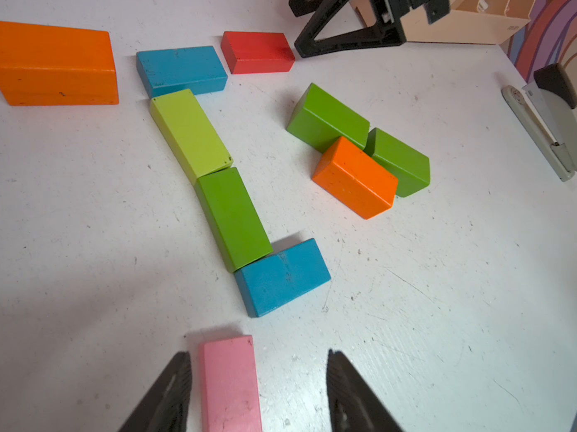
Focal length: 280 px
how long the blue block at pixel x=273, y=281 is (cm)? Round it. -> 6 cm
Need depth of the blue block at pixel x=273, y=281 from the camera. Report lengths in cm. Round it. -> 17 cm
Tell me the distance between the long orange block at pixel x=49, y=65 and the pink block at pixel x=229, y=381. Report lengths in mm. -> 186 mm
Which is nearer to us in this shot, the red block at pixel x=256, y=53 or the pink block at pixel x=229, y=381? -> the pink block
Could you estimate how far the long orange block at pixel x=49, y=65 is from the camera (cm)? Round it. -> 15 cm
